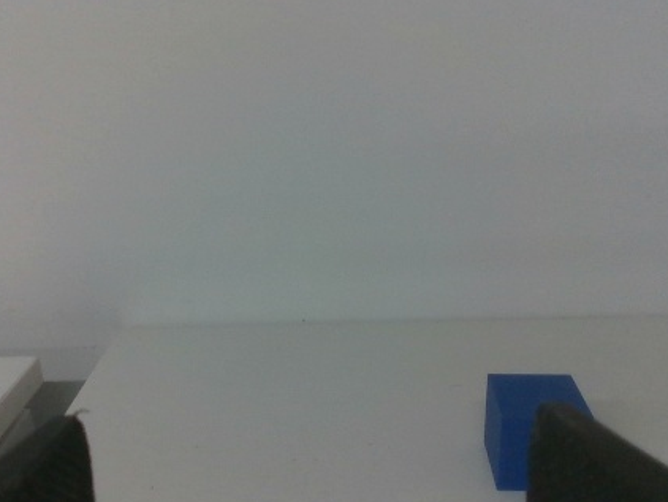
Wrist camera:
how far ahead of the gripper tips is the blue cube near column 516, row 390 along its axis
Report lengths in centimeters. 27.9 centimeters
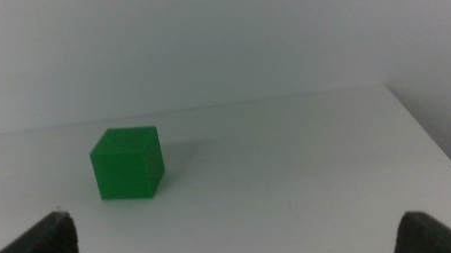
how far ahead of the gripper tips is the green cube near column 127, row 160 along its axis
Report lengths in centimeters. 32.4 centimeters
